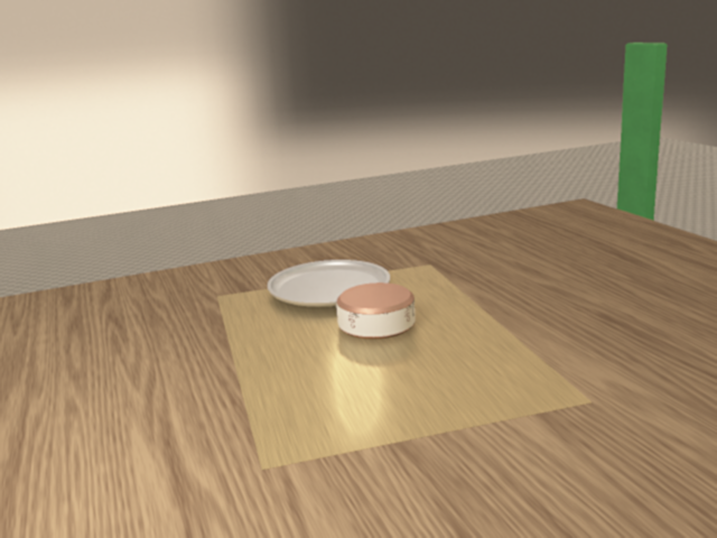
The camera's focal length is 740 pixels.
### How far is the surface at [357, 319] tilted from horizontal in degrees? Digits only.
90

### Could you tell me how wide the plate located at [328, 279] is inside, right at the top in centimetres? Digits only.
15

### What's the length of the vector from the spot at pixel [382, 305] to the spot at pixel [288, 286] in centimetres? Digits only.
20

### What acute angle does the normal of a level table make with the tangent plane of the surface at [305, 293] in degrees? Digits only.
90

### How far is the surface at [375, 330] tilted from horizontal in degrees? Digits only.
90

